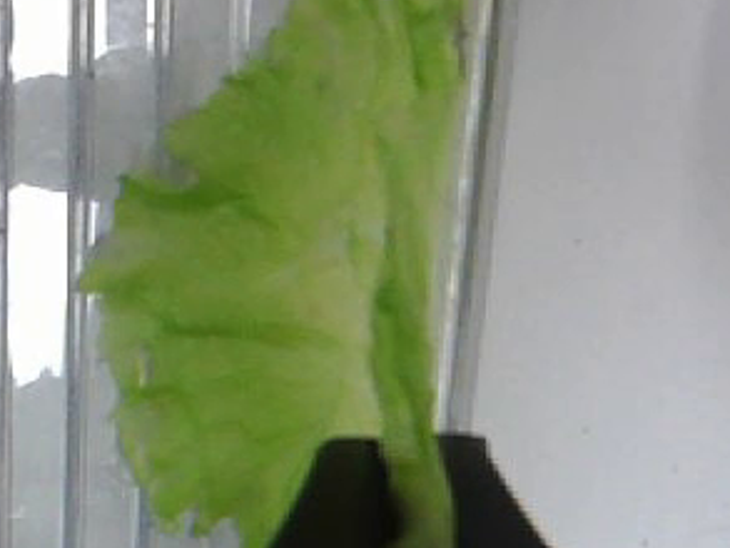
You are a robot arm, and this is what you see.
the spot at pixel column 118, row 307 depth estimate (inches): 7
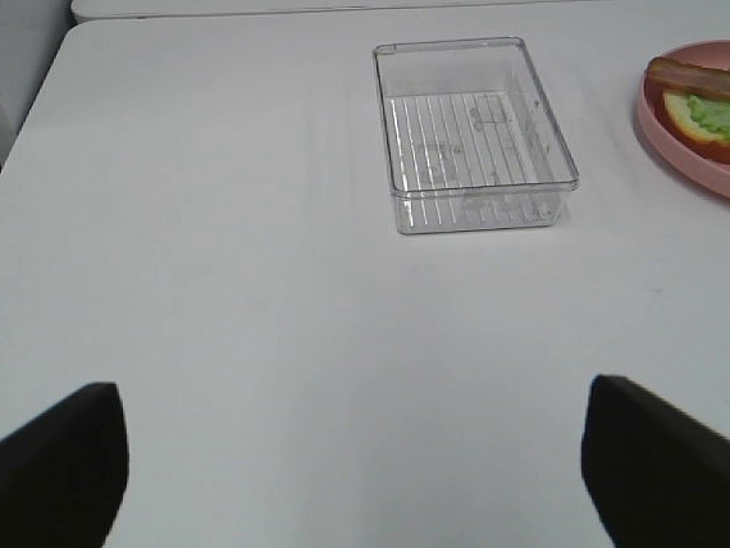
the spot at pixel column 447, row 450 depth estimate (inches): 15
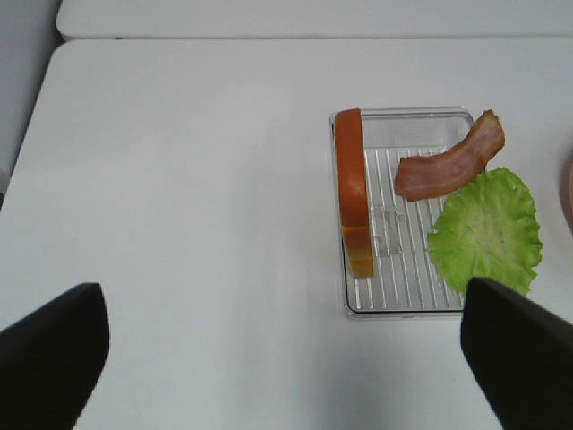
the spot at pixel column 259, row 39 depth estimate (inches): 21
